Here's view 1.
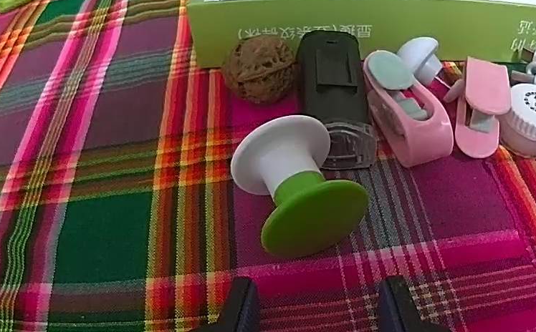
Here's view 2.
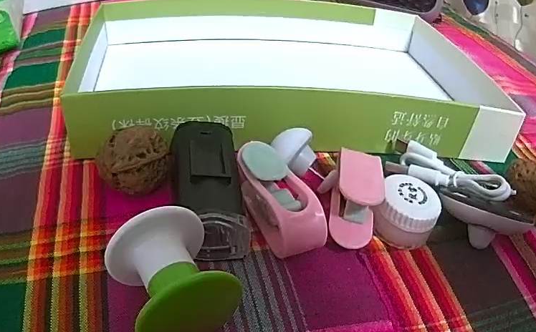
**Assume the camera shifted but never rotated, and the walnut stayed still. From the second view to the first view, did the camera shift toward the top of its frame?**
no

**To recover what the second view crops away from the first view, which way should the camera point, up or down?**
down

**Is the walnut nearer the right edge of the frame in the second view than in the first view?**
no

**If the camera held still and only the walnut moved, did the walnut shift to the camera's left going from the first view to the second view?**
yes

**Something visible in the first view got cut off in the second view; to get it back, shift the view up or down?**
down

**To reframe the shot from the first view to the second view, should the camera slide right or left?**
right

